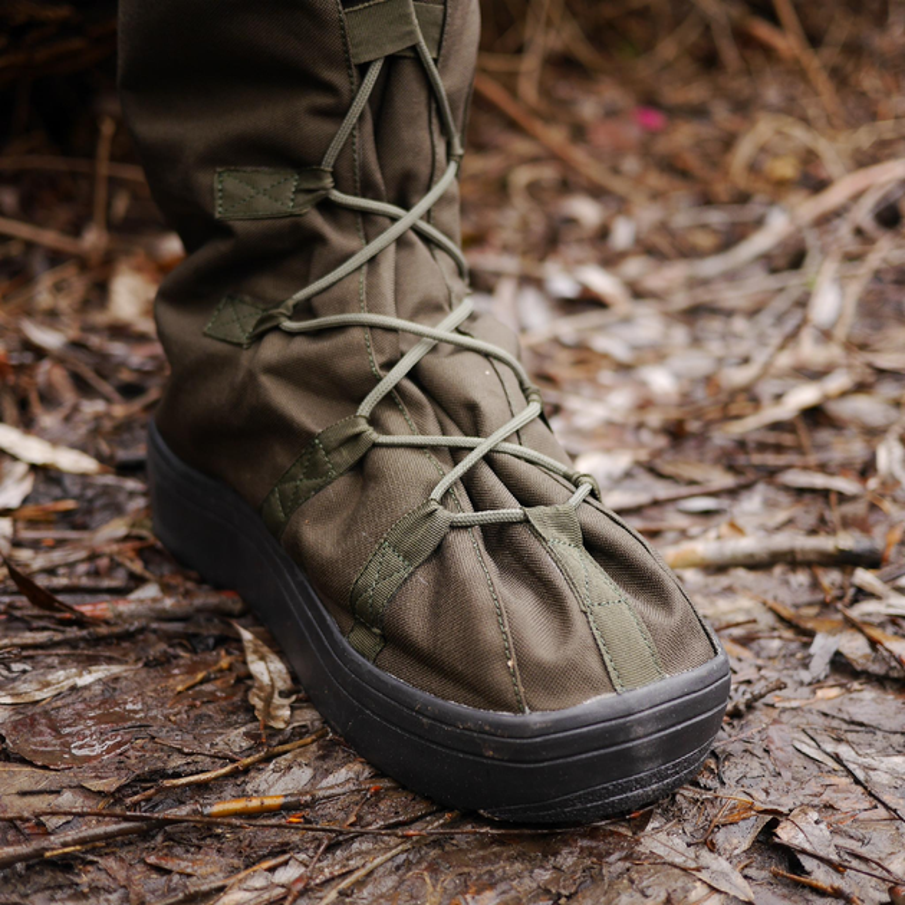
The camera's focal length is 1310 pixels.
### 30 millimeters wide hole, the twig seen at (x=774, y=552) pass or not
Yes

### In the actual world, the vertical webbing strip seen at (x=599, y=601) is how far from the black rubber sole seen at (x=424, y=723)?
71 millimeters

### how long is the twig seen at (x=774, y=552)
99 millimeters

